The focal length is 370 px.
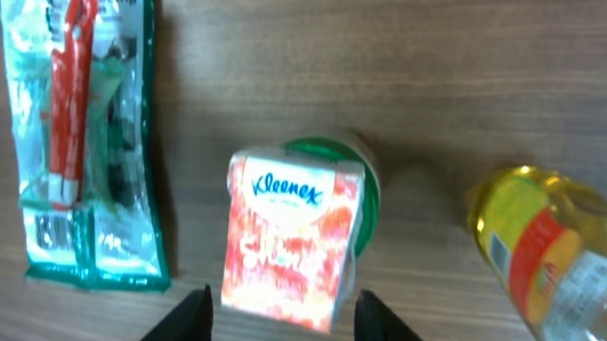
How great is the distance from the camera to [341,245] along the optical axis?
0.151 meters

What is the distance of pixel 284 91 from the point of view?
25.3 cm

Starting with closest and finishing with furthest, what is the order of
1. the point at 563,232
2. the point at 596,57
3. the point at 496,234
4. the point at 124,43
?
1. the point at 563,232
2. the point at 496,234
3. the point at 596,57
4. the point at 124,43

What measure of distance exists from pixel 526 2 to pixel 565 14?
21mm

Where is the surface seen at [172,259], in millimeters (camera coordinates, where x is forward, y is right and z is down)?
(302, -109, 74)

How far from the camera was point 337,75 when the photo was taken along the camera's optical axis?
0.244 meters

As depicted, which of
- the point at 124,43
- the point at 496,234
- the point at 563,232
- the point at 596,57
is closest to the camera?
the point at 563,232

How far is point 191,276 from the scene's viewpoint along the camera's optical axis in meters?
0.301

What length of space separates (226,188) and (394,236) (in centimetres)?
12.6

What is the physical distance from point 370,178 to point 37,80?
0.229 meters

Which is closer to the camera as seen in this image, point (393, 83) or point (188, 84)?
point (393, 83)

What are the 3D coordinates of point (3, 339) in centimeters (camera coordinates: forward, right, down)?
(37.2, -31.9, 18.0)

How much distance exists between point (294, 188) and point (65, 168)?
7.07 inches

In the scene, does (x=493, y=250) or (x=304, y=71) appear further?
(x=304, y=71)

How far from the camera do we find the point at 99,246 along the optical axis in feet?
0.983

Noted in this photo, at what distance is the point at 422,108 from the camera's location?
0.777ft

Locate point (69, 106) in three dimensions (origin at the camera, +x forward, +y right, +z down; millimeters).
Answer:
(229, -151, -41)

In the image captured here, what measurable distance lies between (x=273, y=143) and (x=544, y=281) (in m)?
0.176

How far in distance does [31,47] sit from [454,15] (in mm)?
303

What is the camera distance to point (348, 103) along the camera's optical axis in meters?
0.246

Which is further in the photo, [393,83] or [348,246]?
[393,83]

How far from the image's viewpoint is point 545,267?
5.48 inches

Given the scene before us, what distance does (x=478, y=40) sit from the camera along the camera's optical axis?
223 mm
